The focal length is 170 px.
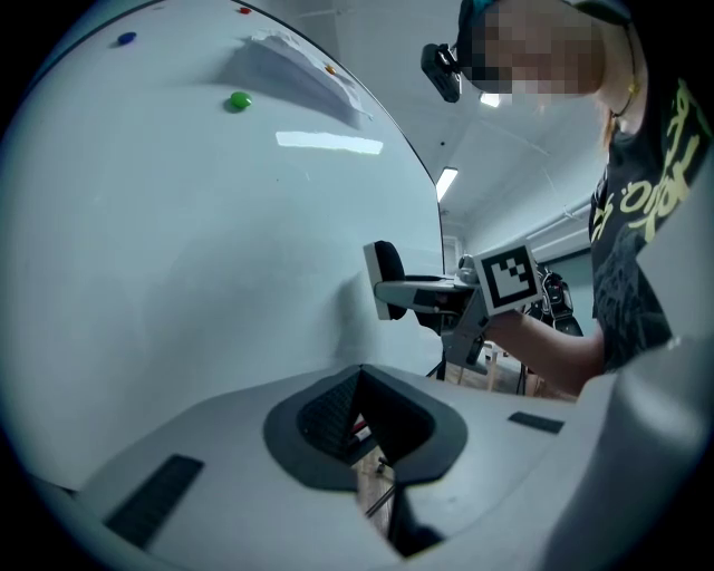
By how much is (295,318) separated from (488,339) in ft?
0.735

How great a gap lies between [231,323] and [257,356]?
0.039m

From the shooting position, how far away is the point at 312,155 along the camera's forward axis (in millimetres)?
200

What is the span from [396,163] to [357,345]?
466 millimetres

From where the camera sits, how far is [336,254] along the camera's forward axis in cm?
22.3

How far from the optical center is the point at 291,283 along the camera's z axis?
0.571ft

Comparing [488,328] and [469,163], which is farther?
[469,163]

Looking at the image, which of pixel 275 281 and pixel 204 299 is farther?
pixel 275 281

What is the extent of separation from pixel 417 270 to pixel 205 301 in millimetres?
431

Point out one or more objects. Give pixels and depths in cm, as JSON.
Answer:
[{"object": "eraser", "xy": [384, 279], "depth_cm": 21.6}]

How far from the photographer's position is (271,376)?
0.477ft

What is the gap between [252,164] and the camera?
0.143 meters

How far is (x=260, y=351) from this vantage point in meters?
0.142

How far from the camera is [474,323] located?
0.147m

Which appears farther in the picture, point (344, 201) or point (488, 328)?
point (344, 201)

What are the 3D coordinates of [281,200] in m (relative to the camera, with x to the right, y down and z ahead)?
(-0.083, -0.095, 0.169)

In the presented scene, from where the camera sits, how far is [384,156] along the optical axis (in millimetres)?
349

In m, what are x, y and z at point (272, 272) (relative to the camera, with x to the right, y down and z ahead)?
(-0.083, -0.012, 0.159)
